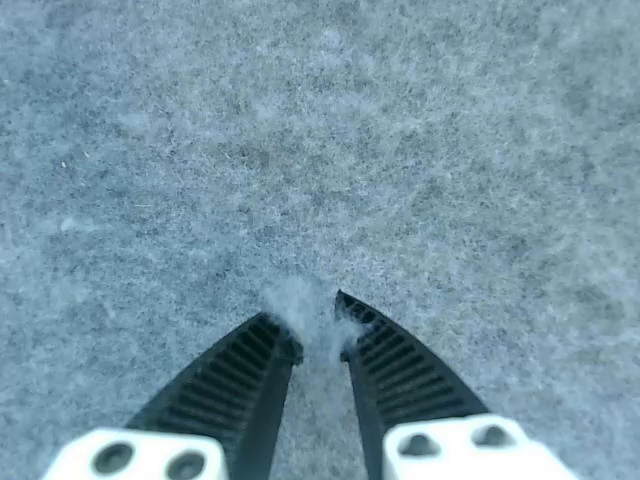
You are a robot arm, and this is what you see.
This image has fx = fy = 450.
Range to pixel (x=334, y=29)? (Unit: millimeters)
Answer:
139 millimetres
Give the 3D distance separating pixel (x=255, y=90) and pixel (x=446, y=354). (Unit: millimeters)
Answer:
97 millimetres
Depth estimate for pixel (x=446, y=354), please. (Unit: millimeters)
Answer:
130 millimetres
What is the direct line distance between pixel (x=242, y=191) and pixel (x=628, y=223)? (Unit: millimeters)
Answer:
111 millimetres
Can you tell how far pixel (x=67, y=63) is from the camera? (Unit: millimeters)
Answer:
147 millimetres
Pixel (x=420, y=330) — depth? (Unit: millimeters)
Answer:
131 millimetres
